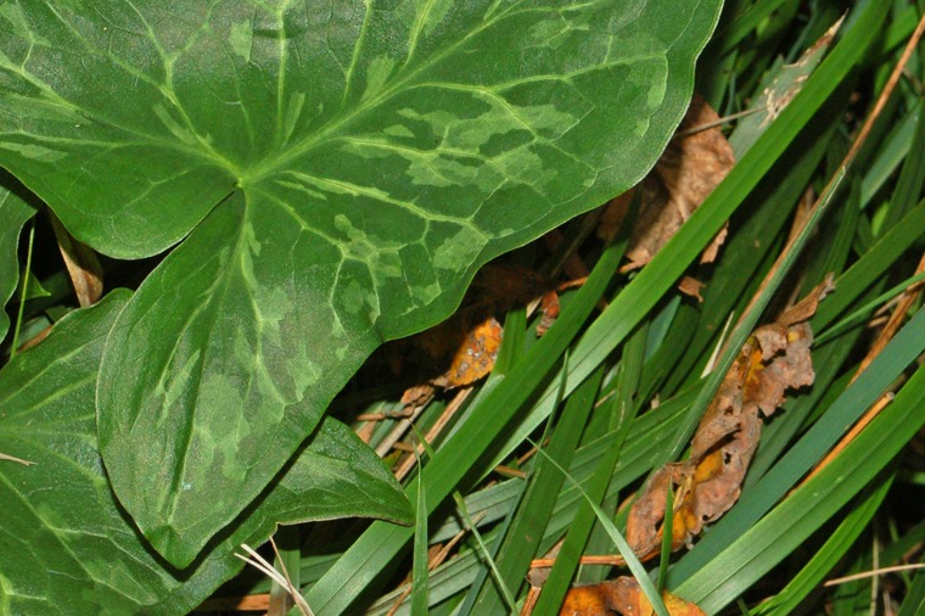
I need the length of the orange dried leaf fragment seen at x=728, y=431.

That's around 86 millimeters.

